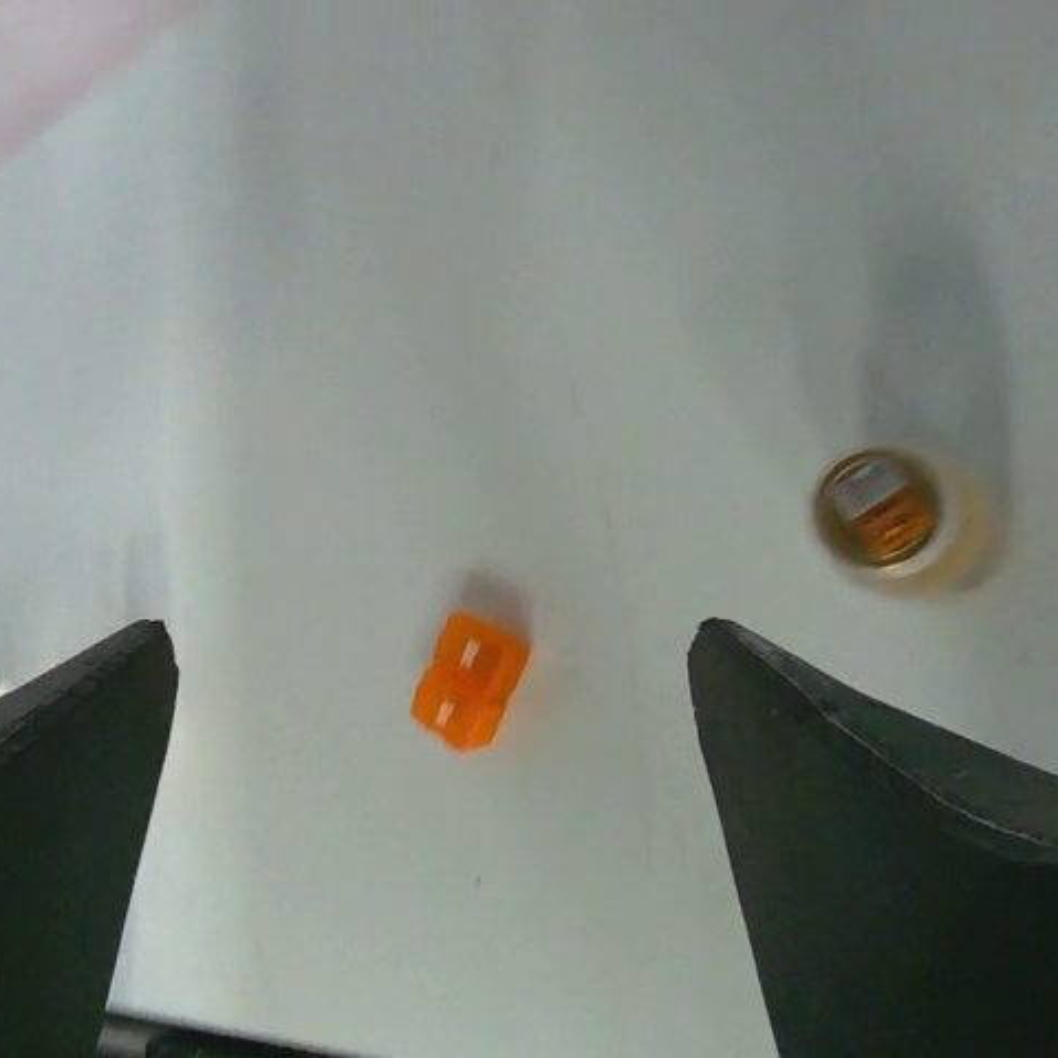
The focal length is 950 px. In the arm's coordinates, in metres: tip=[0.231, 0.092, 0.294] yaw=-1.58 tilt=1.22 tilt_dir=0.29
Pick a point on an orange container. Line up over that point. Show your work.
Orange container: pixel (483, 655)
Where the gripper would land: (880, 709)
Error right in the image: about -0.167 m
Error up in the image: about 0.028 m
Image right, in the arm's axes = (cos(yaw), sin(yaw)) = (cos(-1.58), sin(-1.58)) = (-0.009, -1.000)
Image up, in the arm's axes = (-sin(yaw), cos(yaw)) = (1.000, -0.009)
Move = error right * image right + error up * image up = -0.167 * (-0.009, -1.000) + 0.028 * (1.000, -0.009) = (0.030, 0.167) m
New position = tip + move = (0.231, 0.092) + (0.030, 0.167) = (0.261, 0.259) m
Length of the move = sqrt(0.030^2 + 0.167^2) = 0.170 m
Lined up already (within 0.02 m)? 0.170 >= 0.02, so no
